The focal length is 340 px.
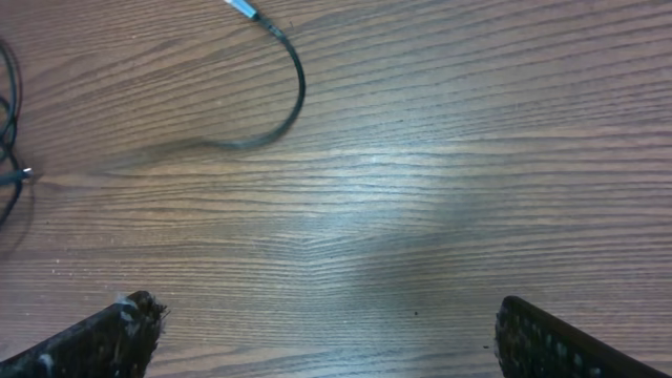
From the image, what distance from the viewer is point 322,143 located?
28.9 centimetres

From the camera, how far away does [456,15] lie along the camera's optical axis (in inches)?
10.82

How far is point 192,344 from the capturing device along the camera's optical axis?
0.987 feet

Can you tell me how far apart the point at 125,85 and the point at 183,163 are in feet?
0.332

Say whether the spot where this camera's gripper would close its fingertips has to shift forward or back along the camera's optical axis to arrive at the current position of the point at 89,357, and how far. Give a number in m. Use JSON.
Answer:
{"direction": "back", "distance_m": 0.029}

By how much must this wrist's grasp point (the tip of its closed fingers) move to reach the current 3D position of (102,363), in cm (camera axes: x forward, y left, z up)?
(-2.5, 4.7, -0.2)

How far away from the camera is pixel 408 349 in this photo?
267 mm

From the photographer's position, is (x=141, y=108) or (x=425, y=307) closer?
(x=425, y=307)

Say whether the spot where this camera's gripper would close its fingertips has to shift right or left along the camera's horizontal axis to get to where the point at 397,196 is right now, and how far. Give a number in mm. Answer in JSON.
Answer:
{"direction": "right", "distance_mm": 52}

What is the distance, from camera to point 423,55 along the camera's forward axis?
278 millimetres

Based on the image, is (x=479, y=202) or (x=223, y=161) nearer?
(x=479, y=202)

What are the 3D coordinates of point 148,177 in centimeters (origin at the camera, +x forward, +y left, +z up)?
(31.8, 17.3, 0.9)

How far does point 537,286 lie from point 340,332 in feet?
0.509

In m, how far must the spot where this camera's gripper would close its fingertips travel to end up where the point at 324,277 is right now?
0.192

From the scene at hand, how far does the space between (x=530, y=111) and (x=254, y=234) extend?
0.244 m

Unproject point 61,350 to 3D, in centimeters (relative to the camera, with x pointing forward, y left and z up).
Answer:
(6.3, 5.1, -3.0)

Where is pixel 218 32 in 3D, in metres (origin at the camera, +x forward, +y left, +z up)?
(0.313, 0.105, 0.144)

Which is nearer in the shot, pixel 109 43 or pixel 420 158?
pixel 420 158

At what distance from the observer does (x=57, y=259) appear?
33.1cm

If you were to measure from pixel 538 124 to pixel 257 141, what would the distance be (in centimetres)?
22.7

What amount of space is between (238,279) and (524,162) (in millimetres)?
252

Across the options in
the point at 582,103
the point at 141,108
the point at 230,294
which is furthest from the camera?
the point at 141,108

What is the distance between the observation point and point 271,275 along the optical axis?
0.291 metres

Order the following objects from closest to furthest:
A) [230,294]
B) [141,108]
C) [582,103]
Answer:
[582,103] < [230,294] < [141,108]

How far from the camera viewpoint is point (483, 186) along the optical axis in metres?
0.264

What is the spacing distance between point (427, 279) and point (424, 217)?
0.049m

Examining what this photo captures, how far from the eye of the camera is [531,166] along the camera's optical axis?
0.847 feet
